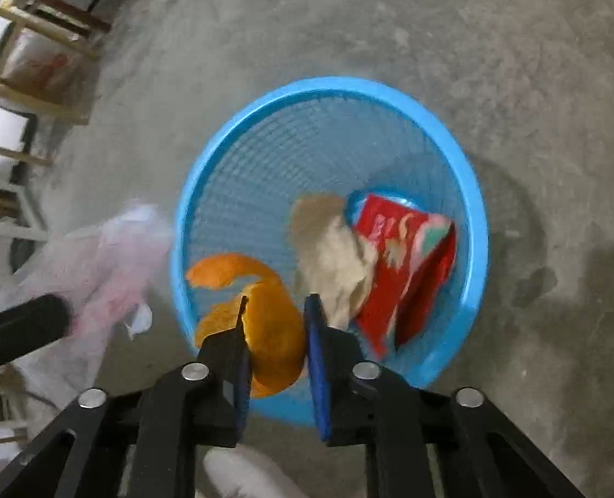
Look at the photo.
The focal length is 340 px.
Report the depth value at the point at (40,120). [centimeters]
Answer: 118cm
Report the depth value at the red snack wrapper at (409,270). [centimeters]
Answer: 30cm
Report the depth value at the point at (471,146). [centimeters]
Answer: 37cm
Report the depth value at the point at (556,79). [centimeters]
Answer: 31cm
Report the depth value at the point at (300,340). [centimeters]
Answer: 11cm
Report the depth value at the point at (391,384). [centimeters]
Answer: 8cm
